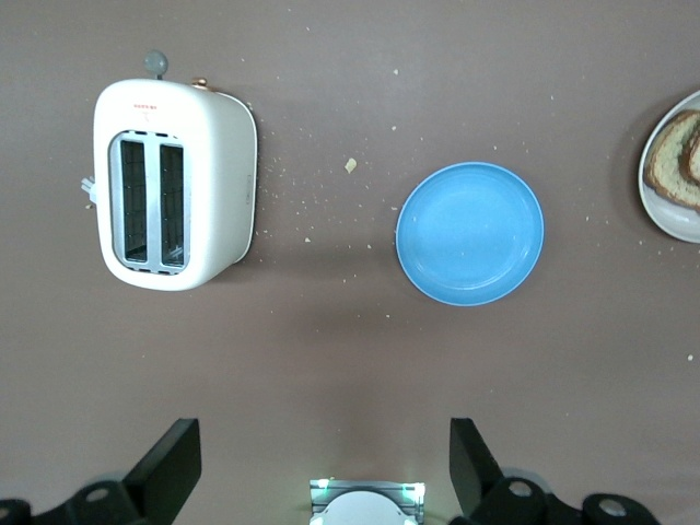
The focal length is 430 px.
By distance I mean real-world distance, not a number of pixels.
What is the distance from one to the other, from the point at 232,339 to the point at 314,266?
181mm

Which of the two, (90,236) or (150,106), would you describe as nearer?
(150,106)

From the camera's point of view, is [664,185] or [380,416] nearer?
[664,185]

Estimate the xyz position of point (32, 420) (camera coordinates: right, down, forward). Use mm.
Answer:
(-560, 267, 733)

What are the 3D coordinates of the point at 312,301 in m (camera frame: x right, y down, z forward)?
(-0.062, 0.051, 0.642)

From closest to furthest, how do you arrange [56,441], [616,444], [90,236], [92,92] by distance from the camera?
1. [92,92]
2. [90,236]
3. [616,444]
4. [56,441]

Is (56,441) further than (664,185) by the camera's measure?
Yes

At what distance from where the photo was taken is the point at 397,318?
642 millimetres

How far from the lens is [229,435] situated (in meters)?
0.718

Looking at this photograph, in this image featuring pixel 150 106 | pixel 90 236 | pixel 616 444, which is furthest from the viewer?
pixel 616 444

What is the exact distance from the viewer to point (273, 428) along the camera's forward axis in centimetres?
70.8

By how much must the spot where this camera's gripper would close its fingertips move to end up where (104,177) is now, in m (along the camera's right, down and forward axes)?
(-0.249, -0.156, 0.275)

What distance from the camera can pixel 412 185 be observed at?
58.6 cm

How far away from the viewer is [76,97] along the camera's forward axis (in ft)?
1.903

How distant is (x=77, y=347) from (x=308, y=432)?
40.5cm

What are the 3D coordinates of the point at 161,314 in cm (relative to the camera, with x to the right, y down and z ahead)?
(-30.1, 7.3, 66.2)

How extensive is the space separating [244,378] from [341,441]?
0.635 ft

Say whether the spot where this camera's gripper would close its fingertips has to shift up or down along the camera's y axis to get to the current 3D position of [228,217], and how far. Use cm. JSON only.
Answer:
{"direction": "up", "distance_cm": 12.1}

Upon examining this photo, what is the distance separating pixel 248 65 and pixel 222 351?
42.4 cm

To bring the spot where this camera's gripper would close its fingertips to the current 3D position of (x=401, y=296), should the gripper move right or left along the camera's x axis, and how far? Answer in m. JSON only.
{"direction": "right", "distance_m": 0.083}

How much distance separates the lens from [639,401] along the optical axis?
65.7cm

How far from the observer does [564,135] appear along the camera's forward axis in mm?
557

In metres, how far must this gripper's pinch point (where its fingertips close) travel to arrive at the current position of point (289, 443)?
0.607

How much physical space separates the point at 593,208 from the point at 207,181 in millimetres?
503

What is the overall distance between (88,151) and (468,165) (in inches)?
20.96

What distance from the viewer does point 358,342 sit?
65.7cm

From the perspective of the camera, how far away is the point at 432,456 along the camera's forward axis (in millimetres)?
707
